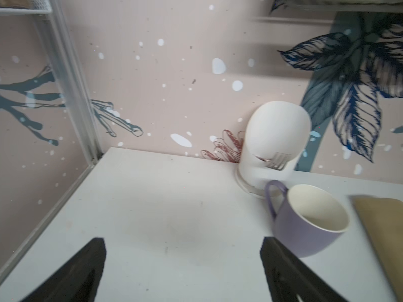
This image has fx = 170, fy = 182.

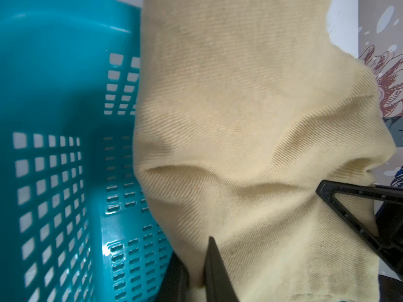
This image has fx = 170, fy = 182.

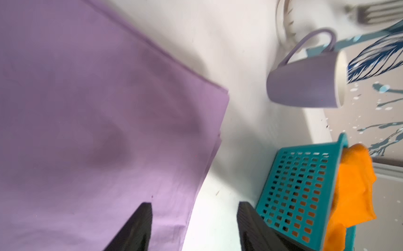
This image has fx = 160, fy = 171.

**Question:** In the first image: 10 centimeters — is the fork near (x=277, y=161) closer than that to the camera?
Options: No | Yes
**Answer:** No

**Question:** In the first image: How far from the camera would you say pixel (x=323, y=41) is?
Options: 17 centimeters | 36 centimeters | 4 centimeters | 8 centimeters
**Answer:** 36 centimeters

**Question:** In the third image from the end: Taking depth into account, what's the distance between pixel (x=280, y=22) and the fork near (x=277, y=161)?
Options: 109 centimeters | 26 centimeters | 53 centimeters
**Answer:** 26 centimeters

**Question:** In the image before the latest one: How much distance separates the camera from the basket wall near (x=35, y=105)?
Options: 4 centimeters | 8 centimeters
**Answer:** 8 centimeters

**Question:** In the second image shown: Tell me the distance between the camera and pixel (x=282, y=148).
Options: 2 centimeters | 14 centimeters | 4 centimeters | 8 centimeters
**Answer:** 14 centimeters

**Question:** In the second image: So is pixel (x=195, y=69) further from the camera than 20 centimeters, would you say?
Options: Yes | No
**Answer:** No

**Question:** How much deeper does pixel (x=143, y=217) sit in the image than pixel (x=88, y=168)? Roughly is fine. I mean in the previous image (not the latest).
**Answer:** 3 centimeters

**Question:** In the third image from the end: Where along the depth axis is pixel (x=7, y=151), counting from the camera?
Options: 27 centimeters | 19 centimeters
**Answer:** 27 centimeters

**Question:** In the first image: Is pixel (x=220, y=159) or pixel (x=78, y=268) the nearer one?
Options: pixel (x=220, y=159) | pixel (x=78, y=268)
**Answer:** pixel (x=78, y=268)

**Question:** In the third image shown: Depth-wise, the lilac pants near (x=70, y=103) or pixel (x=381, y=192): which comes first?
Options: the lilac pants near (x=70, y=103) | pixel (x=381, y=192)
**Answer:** the lilac pants near (x=70, y=103)

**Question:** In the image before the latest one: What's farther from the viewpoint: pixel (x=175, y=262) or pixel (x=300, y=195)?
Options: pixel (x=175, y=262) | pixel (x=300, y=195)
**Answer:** pixel (x=300, y=195)

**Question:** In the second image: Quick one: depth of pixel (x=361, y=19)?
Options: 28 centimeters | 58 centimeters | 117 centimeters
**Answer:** 58 centimeters

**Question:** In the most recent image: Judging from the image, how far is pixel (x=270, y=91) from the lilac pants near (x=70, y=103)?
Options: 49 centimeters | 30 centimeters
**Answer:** 30 centimeters

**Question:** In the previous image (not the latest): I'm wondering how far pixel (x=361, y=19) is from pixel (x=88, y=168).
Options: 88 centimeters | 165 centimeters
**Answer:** 88 centimeters

